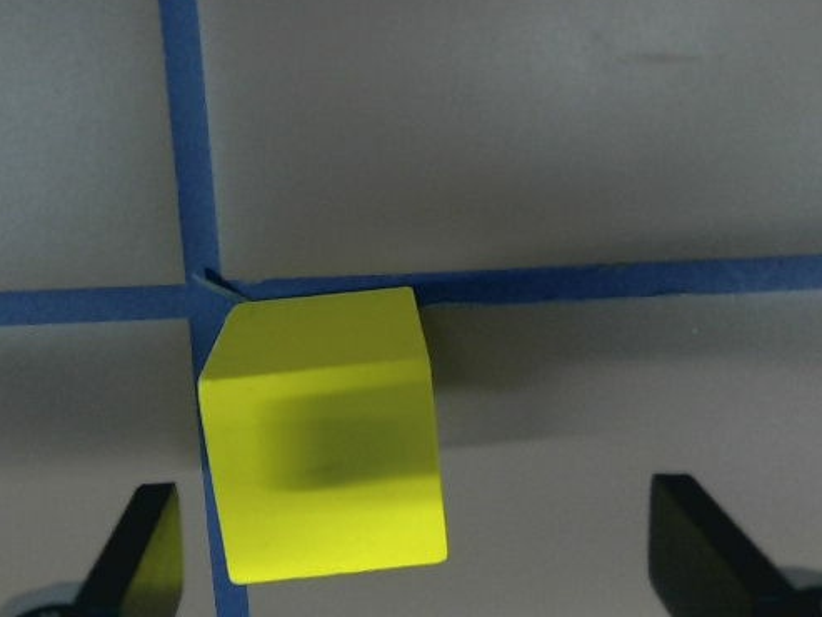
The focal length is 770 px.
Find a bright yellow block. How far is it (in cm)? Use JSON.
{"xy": [317, 392], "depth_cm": 16.0}
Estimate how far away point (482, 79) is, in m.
0.200
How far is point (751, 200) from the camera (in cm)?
20.5
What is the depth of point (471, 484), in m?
0.220
